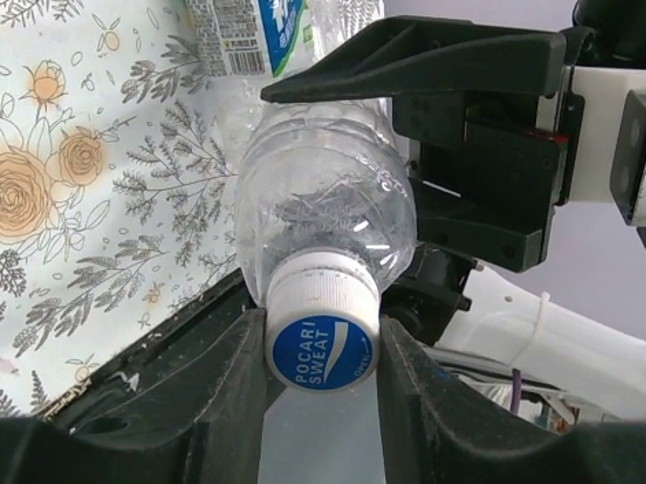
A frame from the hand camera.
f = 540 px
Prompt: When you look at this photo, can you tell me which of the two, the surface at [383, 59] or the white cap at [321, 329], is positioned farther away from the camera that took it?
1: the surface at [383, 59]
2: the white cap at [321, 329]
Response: 1

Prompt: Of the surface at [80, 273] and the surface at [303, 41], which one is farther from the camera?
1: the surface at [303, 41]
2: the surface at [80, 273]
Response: 1

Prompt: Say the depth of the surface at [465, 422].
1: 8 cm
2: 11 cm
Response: 1

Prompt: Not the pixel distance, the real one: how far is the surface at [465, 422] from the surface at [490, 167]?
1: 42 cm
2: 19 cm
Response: 2

